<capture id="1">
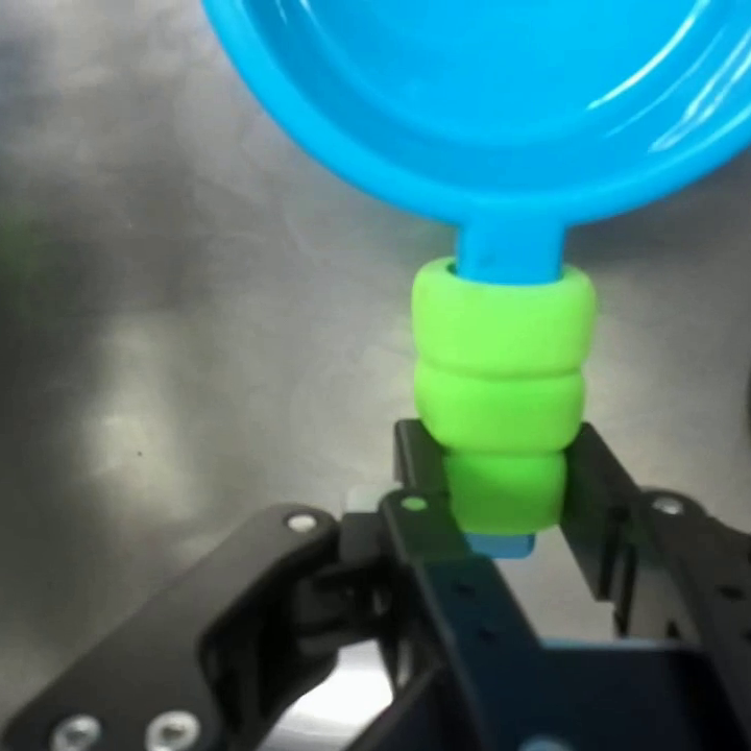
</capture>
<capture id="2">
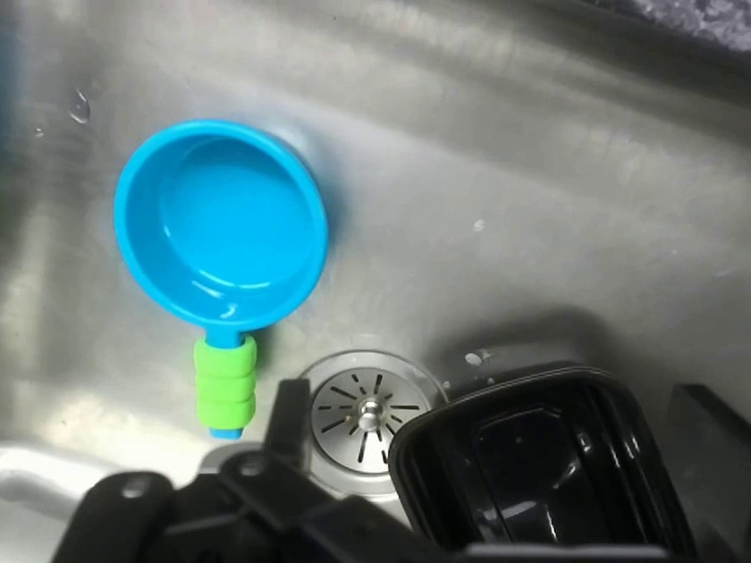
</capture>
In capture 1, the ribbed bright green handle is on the right.
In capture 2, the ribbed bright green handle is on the left.
